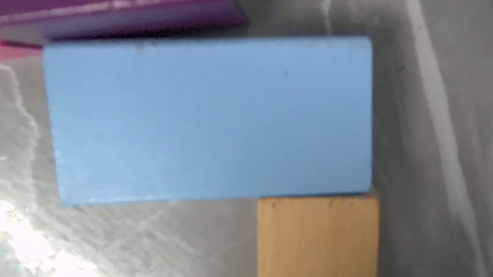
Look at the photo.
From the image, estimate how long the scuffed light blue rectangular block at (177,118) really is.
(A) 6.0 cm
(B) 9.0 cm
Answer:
A
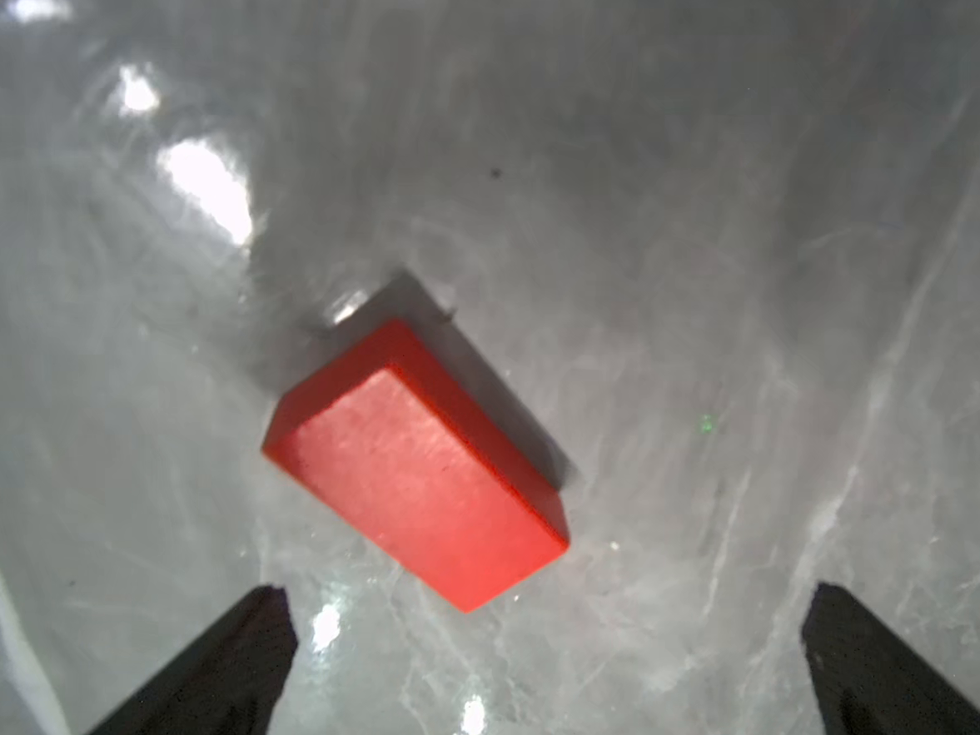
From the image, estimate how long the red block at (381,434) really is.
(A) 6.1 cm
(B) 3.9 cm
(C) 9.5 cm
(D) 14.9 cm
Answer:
A
